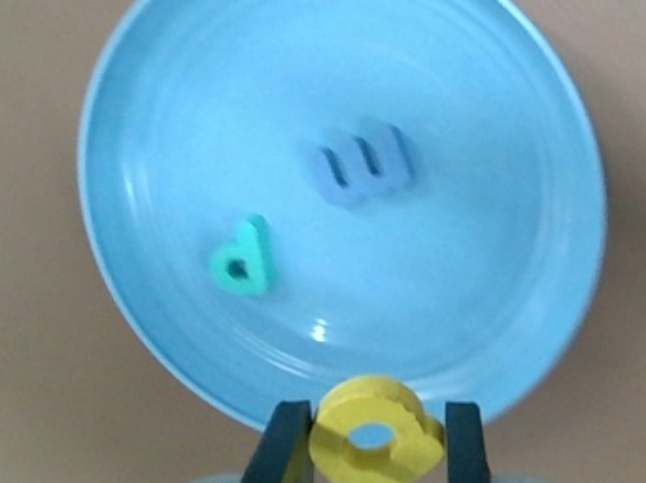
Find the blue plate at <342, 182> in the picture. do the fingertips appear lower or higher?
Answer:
lower
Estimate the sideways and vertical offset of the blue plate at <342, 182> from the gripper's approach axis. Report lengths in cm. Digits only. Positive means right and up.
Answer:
[-2.0, 4.6]
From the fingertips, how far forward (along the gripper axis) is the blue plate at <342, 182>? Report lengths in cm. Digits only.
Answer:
12.2
